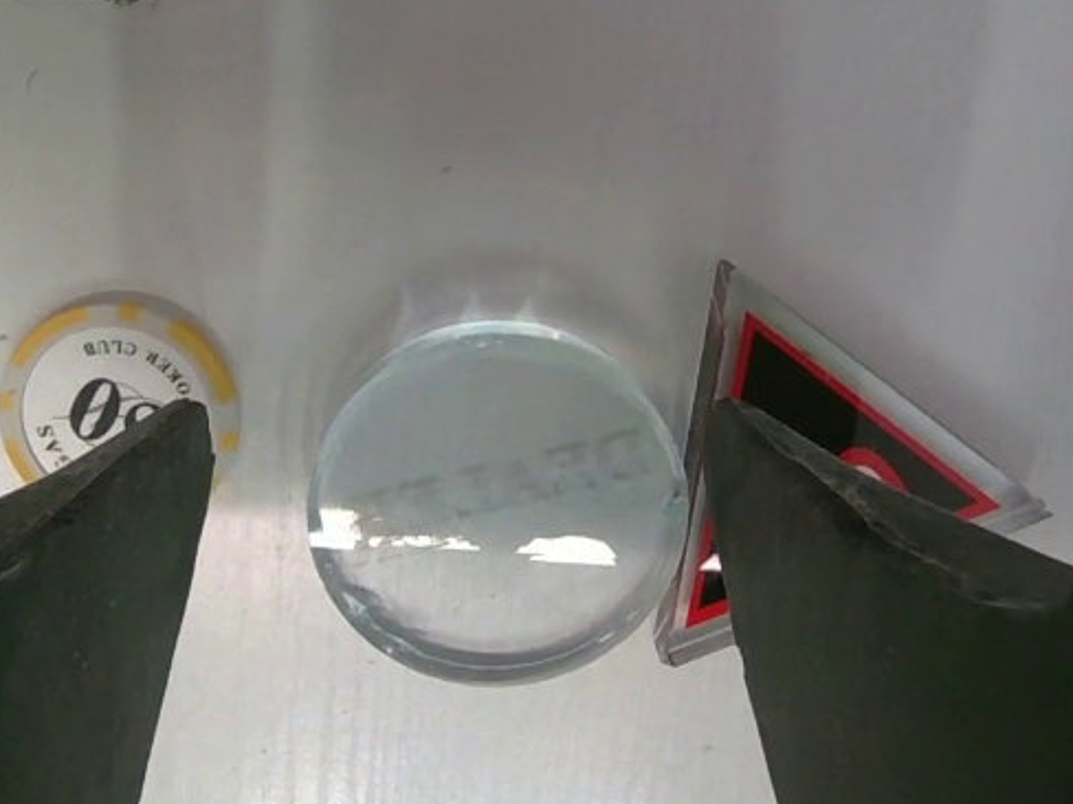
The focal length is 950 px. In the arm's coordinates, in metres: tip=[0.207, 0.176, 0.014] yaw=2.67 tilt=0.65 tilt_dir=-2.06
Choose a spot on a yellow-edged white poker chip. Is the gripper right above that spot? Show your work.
Yellow-edged white poker chip: pixel (119, 354)
Where the gripper would land: (457, 393)
Gap right in the image ≈ -0.056 m
Gap up in the image ≈ 0.007 m
Image right, in the arm's axes = (cos(yaw), sin(yaw)) = (cos(2.67), sin(2.67)) = (-0.891, 0.454)
Image up, in the arm's axes = (-sin(yaw), cos(yaw)) = (-0.454, -0.891)
Move = gap right × image right + gap up × image up = -0.056 × (-0.891, 0.454) + 0.007 × (-0.454, -0.891) = (0.047, -0.032) m
New position = tip + move = (0.207, 0.176) + (0.047, -0.032) = (0.254, 0.144) m
Distance to move = √(0.047² + (-0.032)²) = 0.057 m
Lined up (within 0.02 m)? 0.057 ≥ 0.02, so no
